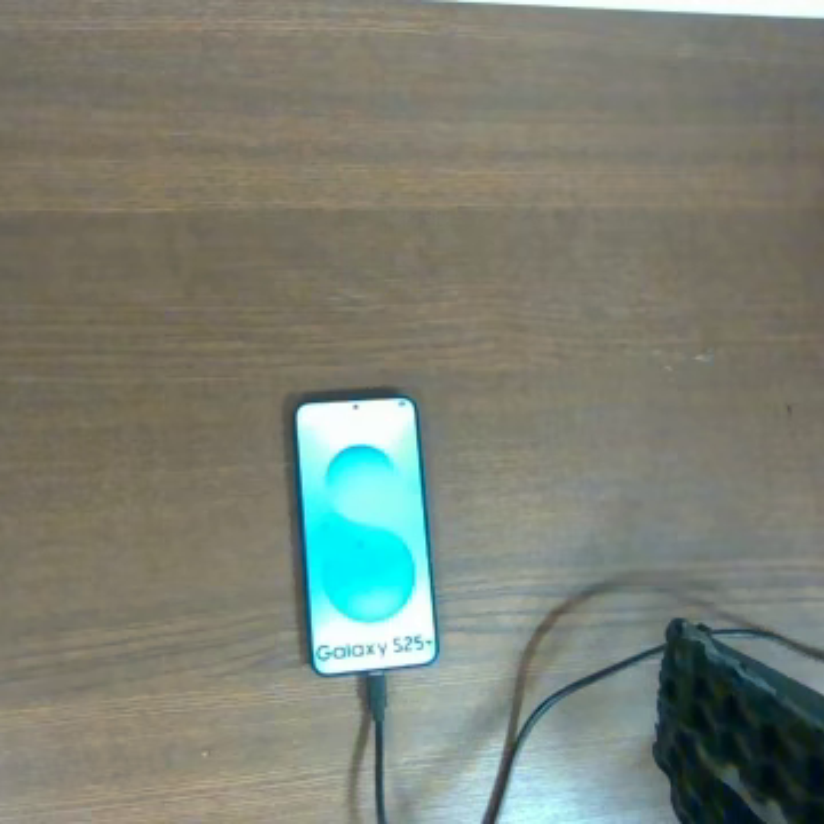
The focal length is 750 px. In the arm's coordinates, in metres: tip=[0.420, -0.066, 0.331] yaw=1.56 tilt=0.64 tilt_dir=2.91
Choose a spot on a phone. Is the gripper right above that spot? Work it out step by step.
Phone: pixel (360, 449)
Spot straight below the gripper: (214, 565)
Error right in the image ≈ 0.084 m
Error up in the image ≈ 0.068 m
Image right, in the arm's axes = (cos(yaw), sin(yaw)) = (cos(1.56), sin(1.56)) = (0.011, 1.000)
Image up, in the arm's axes = (-sin(yaw), cos(yaw)) = (-1.000, 0.011)
Move = error right · image right + error up · image up = 0.084 · (0.011, 1.000) + 0.068 · (-1.000, 0.011) = (-0.067, 0.085) m
Goal = tip + move = (0.420, -0.066) + (-0.067, 0.085) = (0.353, 0.019) m
Length of the move = √((-0.067)² + 0.085²) = 0.108 m
Lined up (within 0.02 m)? 0.108 ≥ 0.02, so no
